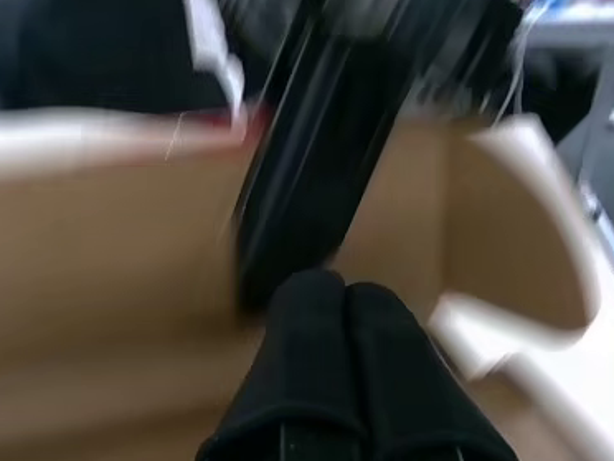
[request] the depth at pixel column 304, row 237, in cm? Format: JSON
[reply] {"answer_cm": 16}
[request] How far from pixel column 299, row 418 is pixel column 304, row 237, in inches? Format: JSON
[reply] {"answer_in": 4}
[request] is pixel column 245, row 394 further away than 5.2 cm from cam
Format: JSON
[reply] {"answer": true}
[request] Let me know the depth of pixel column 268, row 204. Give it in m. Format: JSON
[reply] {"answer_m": 0.15}
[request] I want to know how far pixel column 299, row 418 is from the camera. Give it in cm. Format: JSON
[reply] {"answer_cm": 6}
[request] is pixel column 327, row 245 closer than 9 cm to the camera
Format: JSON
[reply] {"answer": false}
